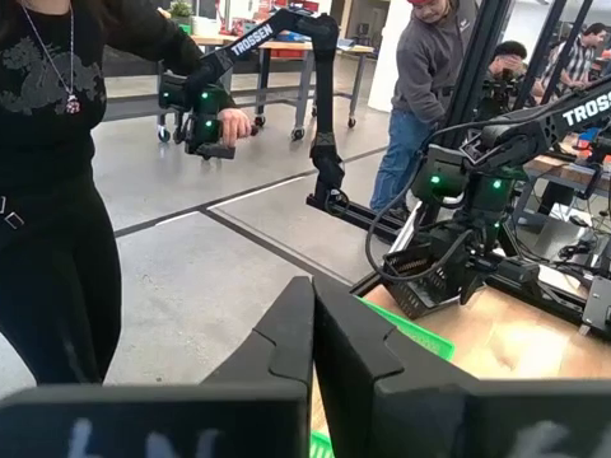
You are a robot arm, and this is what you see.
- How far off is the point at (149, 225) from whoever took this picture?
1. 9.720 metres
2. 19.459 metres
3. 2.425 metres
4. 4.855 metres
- 3
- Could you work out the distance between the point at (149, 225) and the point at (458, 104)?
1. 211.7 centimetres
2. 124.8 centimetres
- 1
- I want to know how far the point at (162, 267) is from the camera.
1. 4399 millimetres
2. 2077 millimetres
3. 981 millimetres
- 2
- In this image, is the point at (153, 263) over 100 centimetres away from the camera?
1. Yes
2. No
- 1
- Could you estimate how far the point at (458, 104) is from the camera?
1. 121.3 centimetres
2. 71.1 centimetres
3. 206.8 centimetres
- 2
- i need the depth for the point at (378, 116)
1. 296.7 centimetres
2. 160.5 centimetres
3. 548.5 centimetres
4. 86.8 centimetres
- 3
